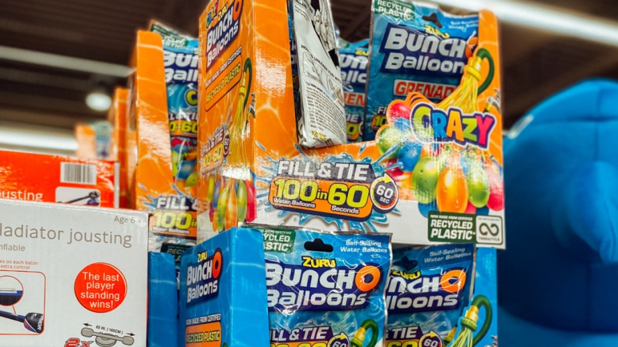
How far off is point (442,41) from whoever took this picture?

around 48.0 inches

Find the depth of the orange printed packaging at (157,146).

around 51.6 inches

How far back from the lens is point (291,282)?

around 43.3 inches

